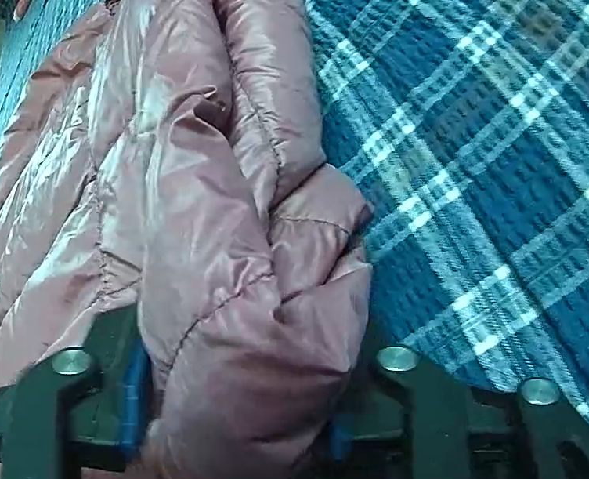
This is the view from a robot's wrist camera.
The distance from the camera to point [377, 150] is 13.2 centimetres.
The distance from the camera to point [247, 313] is 8.6 centimetres.
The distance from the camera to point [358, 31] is 14.1 centimetres.
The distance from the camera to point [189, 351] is 8.7 centimetres.
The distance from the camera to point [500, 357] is 9.7 centimetres.
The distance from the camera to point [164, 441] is 9.3 centimetres.
